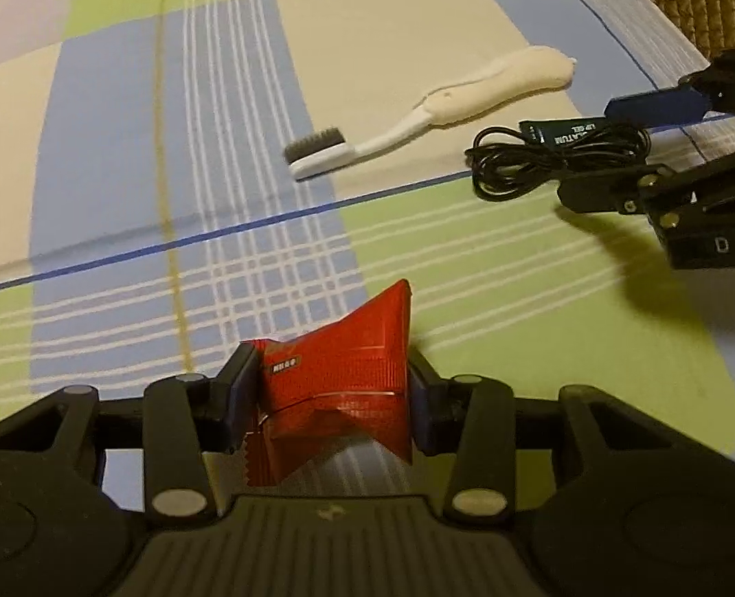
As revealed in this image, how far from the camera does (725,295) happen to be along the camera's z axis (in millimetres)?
212

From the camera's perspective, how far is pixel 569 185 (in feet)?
0.68

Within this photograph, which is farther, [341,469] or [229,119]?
[229,119]

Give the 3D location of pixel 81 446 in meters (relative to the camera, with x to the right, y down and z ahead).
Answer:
(-0.045, 0.025, 0.071)

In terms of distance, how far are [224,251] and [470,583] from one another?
0.18 m

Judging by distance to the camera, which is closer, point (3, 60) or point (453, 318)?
point (453, 318)

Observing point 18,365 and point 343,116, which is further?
point 343,116

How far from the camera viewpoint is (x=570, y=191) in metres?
0.21

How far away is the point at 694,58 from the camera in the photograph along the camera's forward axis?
0.29m

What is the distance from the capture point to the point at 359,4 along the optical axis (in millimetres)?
281

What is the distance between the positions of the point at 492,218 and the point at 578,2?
0.22 meters

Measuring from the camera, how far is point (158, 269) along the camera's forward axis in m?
0.20

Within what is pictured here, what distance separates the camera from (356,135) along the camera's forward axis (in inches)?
9.26

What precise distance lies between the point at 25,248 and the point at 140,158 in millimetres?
72

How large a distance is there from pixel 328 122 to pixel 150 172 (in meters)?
0.09

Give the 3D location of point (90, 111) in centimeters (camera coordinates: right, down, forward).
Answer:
(-14.9, -9.7, 23.3)

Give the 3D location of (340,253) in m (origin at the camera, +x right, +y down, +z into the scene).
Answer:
(-0.011, -0.018, 0.209)

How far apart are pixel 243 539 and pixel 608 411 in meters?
0.07

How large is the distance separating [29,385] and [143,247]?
7.8 cm

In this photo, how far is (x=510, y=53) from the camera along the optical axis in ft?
0.83

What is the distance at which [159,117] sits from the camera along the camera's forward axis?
0.23 meters
